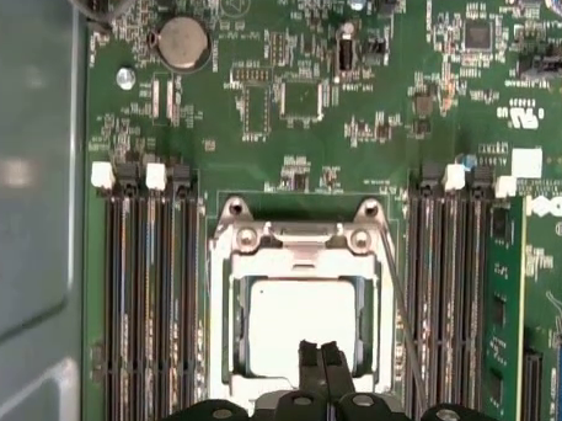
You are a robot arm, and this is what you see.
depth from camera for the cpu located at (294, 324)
Measured from the camera, the cpu located at (294, 324) is 199 millimeters away.
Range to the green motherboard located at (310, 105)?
The range from the camera to the green motherboard located at (310, 105) is 204 millimeters.
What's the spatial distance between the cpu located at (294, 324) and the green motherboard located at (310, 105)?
The distance of the cpu located at (294, 324) from the green motherboard located at (310, 105) is about 91 millimeters.
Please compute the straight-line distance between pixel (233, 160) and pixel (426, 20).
The distance separating pixel (233, 160) and pixel (426, 20) is roughly 101 millimeters.
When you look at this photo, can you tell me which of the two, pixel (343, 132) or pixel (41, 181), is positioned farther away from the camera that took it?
Of pixel (343, 132) and pixel (41, 181), the more remote from the camera is pixel (343, 132).
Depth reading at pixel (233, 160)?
The camera is separated from pixel (233, 160) by 205 millimeters.
